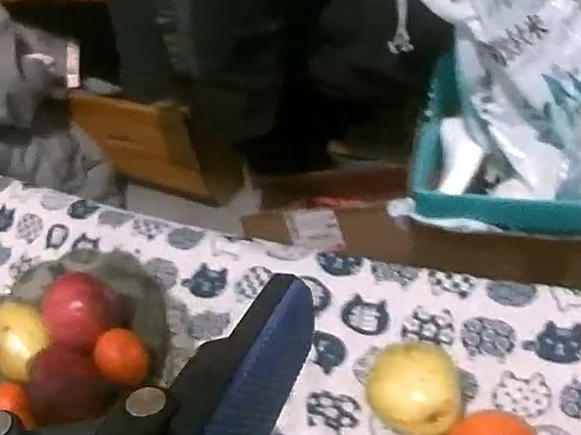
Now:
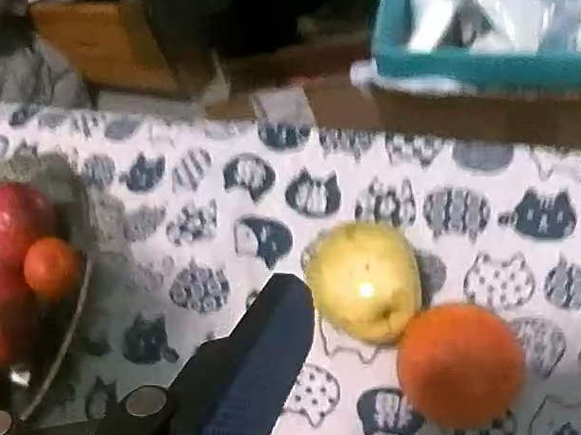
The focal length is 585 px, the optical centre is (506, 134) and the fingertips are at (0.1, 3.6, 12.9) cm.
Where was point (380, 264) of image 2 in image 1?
[432, 378]
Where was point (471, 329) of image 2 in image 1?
[503, 431]
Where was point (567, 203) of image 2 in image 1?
[580, 333]
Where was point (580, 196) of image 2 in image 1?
out of view
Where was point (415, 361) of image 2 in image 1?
out of view
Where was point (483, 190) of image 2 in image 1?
[511, 320]
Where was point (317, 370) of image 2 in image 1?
out of view
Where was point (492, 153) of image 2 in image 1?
[519, 290]
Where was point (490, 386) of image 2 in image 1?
out of view
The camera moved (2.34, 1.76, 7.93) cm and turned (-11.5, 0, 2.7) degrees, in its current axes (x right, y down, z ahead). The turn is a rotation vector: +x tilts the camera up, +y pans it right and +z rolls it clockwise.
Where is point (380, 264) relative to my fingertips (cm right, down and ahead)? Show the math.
Match in image 1: (432, 378)
Lens distortion: noticeable, but triangulation still works here
With the camera's turn undone = (432, 378) rotated by (11.5, 0, -2.7) degrees = (445, 252)
Parallax in x = 445 - 380 = 65 px
Pixels from centre = 445 - 506 = -61 px
Depth = (focal length × move right - pixels from centre × move ahead) / parallax = (585 × 2.34 - (-61) × 7.93) / 65 = (1368.9 - (-483.73)) / 65 = 1852.63 / 65 = 28.5 cm
Right of the camera ≈ -6.3 cm
Down from the camera ≈ 6.6 cm
Offset = (right, down, depth) - fingertips = (-6.3, 6.6, 28.5) - (0.1, 3.6, 12.9) = (-6.4, 3.0, 15.6) cm
If I closed now, would that point be between the fingertips? no
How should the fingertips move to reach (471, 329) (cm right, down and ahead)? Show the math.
Match in image 1: (503, 431)
Lens distortion: too large to triangulate
Depth by eye ≈ 27.8 cm
Right of the camera ≈ -1.7 cm
Down from the camera ≈ 9.7 cm
Offset = (right, down, depth) - fingertips = (-1.7, 9.7, 27.8) - (0.1, 3.6, 12.9) = (-1.8, 6.1, 14.9) cm
If I closed now, would that point be between the fingertips? no
